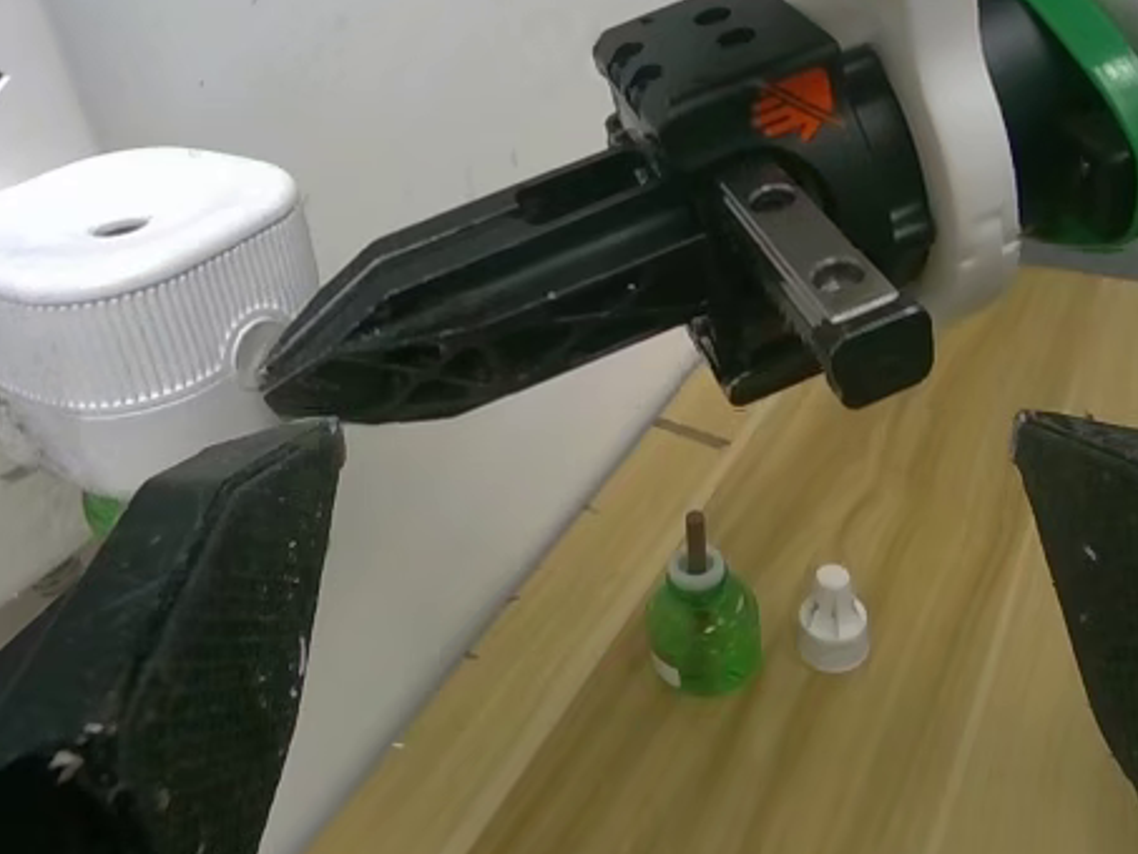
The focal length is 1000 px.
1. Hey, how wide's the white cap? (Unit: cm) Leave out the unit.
2.7
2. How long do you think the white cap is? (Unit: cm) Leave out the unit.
4.4
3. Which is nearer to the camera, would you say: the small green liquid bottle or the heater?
heater
